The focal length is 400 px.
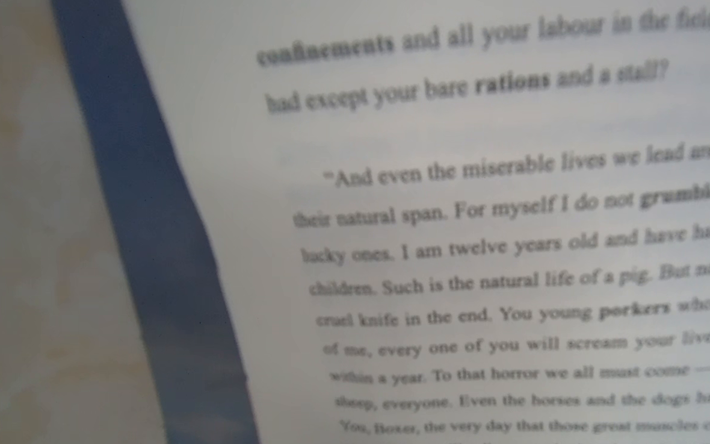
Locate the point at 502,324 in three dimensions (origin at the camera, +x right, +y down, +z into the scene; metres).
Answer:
(0.027, 0.017, 0.067)

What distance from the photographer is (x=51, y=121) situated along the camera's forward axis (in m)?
0.09

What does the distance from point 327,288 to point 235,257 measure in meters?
0.02

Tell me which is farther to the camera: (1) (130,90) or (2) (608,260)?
(1) (130,90)

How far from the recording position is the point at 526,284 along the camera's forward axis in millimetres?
65

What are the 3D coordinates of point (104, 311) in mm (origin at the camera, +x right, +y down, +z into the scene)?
(-49, 18, 91)

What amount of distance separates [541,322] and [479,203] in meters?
0.02

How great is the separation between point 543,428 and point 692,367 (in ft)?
0.10

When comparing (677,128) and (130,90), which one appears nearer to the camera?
(677,128)

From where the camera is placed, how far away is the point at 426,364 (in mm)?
72

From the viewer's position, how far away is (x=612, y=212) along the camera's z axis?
6.2 centimetres

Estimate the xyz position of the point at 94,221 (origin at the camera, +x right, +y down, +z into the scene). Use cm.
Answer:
(-4.8, 0.1, 8.9)

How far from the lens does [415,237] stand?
0.08 m

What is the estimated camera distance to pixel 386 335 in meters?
0.08

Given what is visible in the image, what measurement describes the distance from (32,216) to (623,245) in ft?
0.36

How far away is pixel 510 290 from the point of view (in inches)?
2.60

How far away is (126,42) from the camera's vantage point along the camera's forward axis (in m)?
0.09

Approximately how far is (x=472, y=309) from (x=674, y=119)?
45 millimetres

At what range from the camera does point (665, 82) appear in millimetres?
60

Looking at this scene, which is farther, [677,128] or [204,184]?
[204,184]

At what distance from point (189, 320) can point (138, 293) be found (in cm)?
1.1
